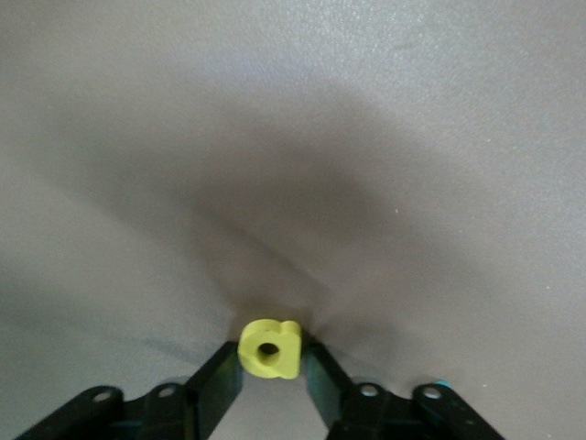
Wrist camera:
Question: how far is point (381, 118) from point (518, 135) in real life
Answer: Around 1.8 inches.

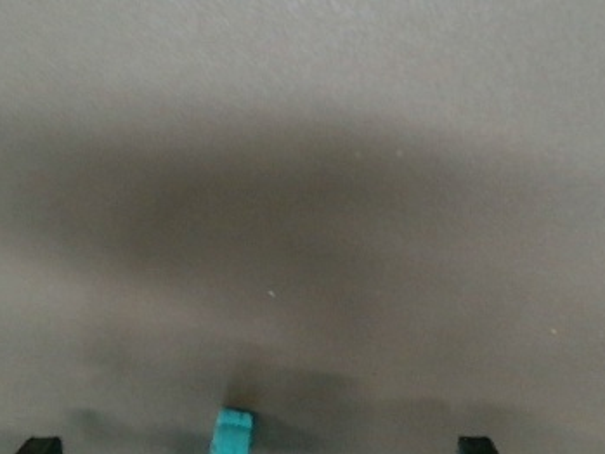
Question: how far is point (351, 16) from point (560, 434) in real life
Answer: Around 4.6 inches.

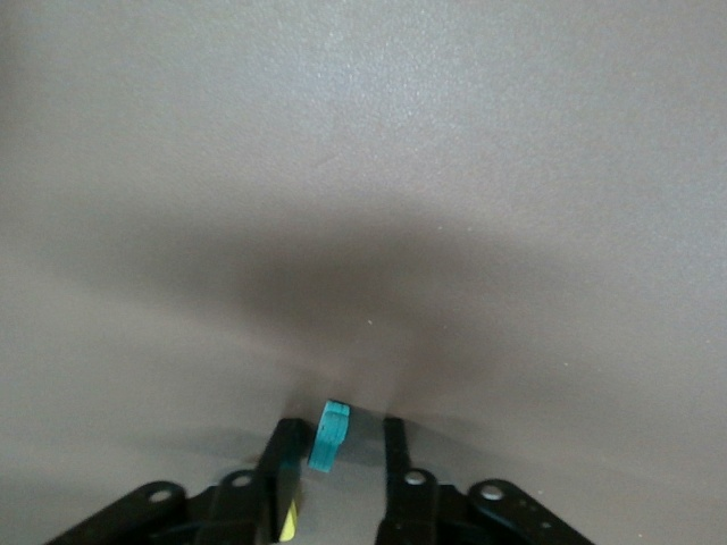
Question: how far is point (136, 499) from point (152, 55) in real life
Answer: Around 4.7 inches.

